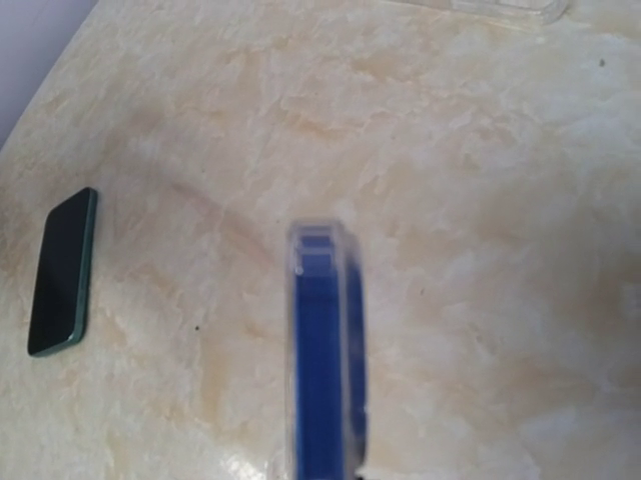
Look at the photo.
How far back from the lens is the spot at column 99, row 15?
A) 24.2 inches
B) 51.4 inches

A

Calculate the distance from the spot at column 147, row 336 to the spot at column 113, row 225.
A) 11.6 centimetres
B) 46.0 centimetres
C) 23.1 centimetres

A

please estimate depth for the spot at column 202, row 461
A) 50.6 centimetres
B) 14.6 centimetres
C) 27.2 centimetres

C

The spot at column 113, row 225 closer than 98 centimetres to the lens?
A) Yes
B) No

A

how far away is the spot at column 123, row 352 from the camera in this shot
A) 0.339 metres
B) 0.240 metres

A

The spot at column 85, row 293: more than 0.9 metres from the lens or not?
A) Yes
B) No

B

